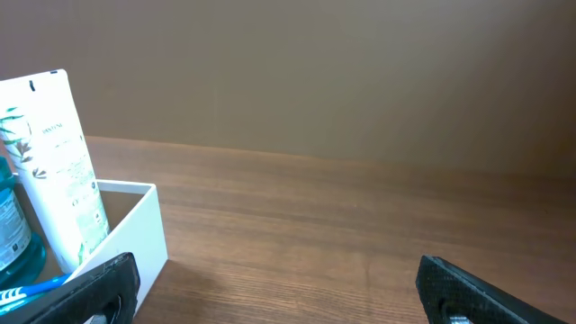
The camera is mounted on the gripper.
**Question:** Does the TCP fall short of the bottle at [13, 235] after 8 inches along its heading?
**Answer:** no

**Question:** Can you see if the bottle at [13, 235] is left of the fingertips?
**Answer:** yes

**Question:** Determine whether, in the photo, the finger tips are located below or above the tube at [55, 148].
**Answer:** In the photo, the finger tips are below the tube at [55, 148].

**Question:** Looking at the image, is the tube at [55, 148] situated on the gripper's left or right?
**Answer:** Easy: left.

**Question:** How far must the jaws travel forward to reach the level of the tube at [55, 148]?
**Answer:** Roughly 14.4 centimeters.

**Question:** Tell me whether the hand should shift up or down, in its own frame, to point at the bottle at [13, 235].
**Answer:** It's down in the gripper's frame.

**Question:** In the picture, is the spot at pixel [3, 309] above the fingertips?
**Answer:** No.

